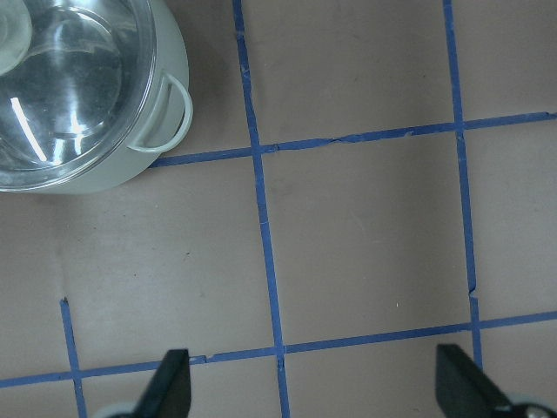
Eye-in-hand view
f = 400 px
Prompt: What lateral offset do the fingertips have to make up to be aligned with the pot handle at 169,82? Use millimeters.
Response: Estimate: 108 millimeters left.

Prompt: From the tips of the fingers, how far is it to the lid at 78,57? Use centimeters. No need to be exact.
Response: It's 41 centimeters.

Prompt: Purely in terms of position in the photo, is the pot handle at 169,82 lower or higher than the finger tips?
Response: The pot handle at 169,82 is higher in the photo.

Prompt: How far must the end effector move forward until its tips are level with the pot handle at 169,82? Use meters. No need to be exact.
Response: 0.20 meters along the approach axis.

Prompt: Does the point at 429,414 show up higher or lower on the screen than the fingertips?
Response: In the image, the point at 429,414 appears lower than the fingertips.

